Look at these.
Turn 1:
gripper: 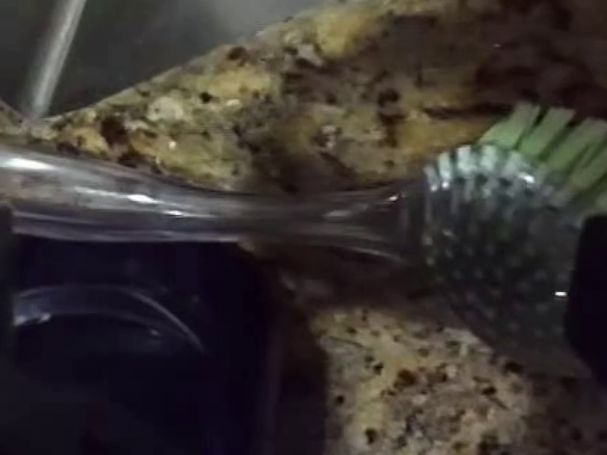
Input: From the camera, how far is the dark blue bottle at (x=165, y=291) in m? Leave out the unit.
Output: 0.291
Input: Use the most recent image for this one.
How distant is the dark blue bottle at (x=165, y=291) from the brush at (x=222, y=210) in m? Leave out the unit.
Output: 0.034
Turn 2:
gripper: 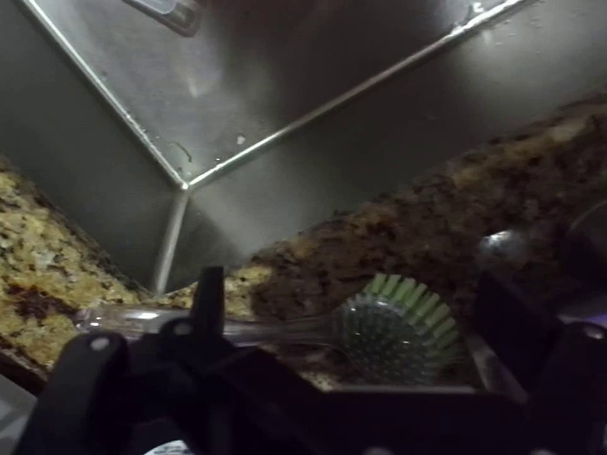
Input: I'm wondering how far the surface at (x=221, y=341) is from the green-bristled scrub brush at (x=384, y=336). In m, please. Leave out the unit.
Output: 0.165
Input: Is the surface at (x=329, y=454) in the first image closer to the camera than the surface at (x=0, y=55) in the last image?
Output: No.
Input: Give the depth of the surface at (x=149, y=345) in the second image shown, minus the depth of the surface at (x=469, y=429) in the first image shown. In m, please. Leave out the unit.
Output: -0.206
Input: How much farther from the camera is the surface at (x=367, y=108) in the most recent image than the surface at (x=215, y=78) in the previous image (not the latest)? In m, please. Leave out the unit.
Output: 0.073
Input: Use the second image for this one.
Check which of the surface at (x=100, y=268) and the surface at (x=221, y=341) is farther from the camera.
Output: surface at (x=100, y=268)
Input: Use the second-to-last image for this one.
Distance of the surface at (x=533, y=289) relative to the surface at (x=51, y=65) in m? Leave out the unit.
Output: 0.166
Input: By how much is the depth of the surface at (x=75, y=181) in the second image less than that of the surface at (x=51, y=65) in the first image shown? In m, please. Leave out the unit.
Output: 0.053
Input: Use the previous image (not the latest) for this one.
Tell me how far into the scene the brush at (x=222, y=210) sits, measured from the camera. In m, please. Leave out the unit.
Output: 0.273
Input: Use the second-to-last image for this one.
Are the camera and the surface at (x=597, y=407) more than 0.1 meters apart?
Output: Yes.
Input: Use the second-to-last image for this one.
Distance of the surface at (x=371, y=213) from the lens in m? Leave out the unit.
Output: 0.275
